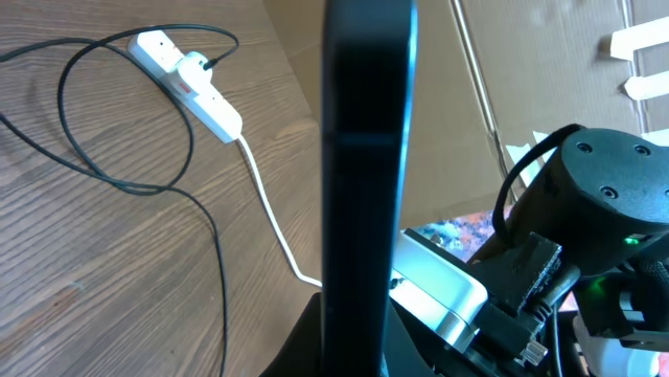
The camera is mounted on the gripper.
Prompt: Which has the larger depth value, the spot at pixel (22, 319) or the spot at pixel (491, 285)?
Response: spot at pixel (22, 319)

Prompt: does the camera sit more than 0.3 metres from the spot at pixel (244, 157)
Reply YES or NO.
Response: YES

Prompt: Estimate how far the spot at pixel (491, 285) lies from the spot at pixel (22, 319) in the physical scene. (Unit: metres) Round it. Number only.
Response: 0.38

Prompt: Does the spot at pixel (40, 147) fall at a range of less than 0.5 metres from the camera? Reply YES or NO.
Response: YES

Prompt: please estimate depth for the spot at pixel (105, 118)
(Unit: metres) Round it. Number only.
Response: 0.41

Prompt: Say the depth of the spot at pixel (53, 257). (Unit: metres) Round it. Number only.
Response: 0.33

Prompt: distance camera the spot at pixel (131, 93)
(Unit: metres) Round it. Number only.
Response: 0.45

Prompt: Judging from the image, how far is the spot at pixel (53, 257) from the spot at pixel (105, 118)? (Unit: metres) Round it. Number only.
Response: 0.17

